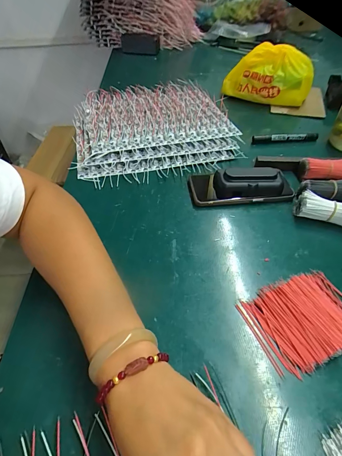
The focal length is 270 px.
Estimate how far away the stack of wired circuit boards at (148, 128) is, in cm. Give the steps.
Edges: (76, 157), (242, 133)
Actual size ≈ 36.6 cm
Size in the image = √((242 - 76)² + (157 - 133)²) = 168 px
Depth = focal length · actual size / size in the image = 270 · 36.6 / 168 = 58.8 cm
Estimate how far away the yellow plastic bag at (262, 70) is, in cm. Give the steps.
Edges: (225, 76), (314, 75)
Actual size ≈ 20.9 cm
Size in the image = √((314 - 225)² + (76 - 75)²) = 89 px
Depth = focal length · actual size / size in the image = 270 · 20.9 / 89 = 63.4 cm
